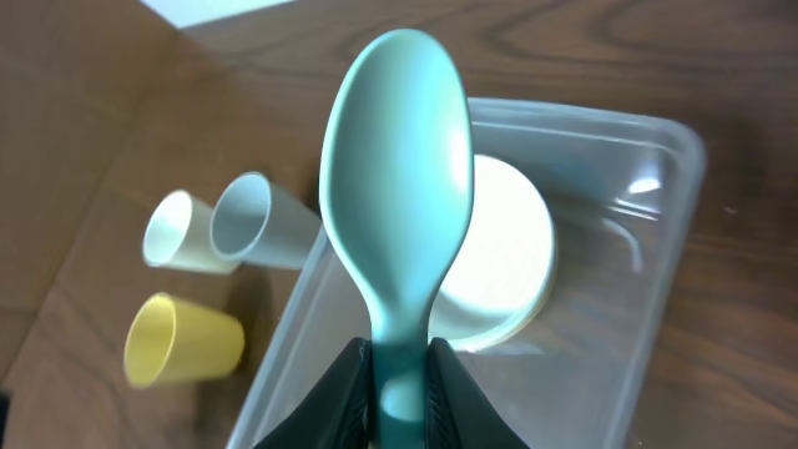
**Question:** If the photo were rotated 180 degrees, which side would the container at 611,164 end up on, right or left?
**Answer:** left

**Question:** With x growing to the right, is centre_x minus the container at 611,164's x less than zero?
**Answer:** yes

